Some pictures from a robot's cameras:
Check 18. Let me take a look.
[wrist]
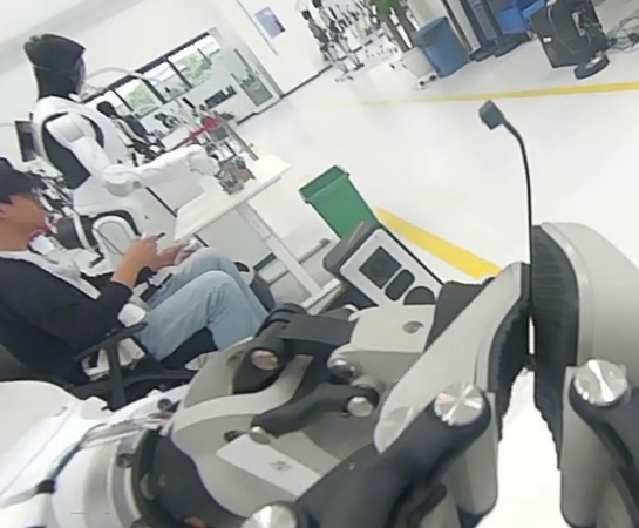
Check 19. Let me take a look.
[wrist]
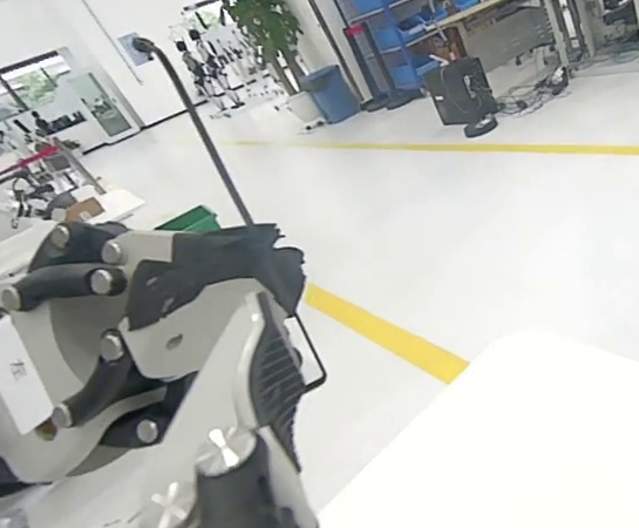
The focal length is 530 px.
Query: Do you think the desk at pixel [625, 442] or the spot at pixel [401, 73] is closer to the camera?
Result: desk at pixel [625, 442]
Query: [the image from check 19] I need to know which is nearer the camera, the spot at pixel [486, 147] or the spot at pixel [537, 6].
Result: spot at pixel [486, 147]
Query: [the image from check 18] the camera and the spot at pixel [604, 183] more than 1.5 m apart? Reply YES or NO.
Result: YES.
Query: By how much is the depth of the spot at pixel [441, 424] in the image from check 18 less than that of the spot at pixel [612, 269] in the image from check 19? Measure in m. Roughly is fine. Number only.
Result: 1.5
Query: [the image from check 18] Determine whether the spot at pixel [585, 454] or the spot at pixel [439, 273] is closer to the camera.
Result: spot at pixel [585, 454]
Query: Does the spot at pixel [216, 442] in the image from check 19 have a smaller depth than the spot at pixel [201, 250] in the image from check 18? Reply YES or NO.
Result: YES.
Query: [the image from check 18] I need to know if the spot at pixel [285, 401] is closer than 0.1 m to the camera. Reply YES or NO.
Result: NO.
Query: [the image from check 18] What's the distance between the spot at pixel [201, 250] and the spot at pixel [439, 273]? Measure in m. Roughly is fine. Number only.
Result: 1.0
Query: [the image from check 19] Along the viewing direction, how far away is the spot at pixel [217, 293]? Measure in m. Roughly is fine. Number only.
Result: 0.2
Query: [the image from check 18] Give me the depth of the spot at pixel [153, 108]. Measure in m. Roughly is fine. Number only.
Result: 6.3
